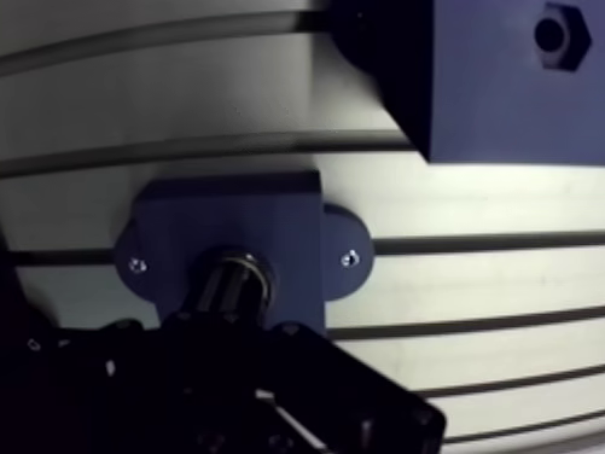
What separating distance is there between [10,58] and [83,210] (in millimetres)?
84

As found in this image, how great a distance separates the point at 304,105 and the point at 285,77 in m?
0.014

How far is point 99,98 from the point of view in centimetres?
18.0

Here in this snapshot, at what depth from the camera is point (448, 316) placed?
22.7 cm

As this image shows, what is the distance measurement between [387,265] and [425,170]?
4.9cm

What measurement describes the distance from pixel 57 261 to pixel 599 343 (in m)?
0.320

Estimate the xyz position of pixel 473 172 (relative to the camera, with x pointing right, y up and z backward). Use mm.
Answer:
(75, 25, -194)

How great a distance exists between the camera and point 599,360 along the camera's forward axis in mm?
245

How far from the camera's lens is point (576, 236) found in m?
0.213

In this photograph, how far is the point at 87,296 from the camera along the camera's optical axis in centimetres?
22.5

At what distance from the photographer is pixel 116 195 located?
0.200 m

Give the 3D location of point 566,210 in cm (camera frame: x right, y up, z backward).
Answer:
(12.9, 0.9, -20.0)

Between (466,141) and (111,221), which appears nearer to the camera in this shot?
(466,141)

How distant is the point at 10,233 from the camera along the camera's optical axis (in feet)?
0.686

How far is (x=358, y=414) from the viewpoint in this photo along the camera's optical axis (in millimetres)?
96

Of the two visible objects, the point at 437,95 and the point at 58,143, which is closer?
the point at 437,95

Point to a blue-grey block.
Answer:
(518, 86)
